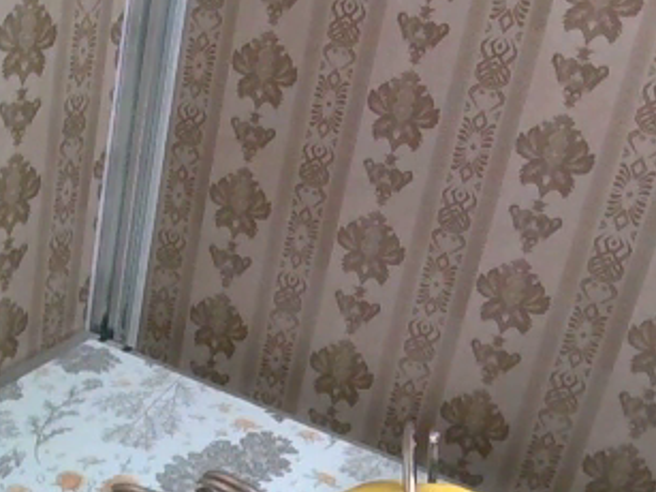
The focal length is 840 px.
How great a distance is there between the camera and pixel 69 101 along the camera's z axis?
0.762 meters

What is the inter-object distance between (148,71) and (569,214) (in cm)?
42.0

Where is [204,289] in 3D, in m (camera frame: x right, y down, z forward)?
(-0.127, 0.045, 0.880)

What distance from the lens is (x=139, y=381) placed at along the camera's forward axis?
2.603ft

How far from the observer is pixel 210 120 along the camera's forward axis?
0.824 metres

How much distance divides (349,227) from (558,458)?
293 millimetres

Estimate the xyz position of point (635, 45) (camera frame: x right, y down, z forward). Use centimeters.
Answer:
(25.1, -16.3, 65.5)

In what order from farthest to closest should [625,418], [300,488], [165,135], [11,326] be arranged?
[165,135]
[11,326]
[625,418]
[300,488]

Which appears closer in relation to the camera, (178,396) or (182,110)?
(178,396)

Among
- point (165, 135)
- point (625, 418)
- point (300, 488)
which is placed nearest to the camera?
point (300, 488)

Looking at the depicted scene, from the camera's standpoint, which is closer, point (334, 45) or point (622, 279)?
point (622, 279)

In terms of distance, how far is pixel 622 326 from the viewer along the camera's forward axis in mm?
717

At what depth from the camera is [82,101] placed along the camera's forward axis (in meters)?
0.777

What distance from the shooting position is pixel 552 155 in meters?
0.704

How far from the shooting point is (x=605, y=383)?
0.736m

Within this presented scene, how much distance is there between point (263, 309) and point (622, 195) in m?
0.372

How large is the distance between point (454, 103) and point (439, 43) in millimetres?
54

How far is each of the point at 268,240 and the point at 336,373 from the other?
14.9 centimetres

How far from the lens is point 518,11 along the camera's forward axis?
2.245ft

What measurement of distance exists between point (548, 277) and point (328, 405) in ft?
0.878

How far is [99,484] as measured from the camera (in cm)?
65.4

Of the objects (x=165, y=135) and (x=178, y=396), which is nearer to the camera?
(x=178, y=396)

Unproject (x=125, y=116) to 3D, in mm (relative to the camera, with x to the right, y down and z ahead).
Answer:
(-198, -127, 830)
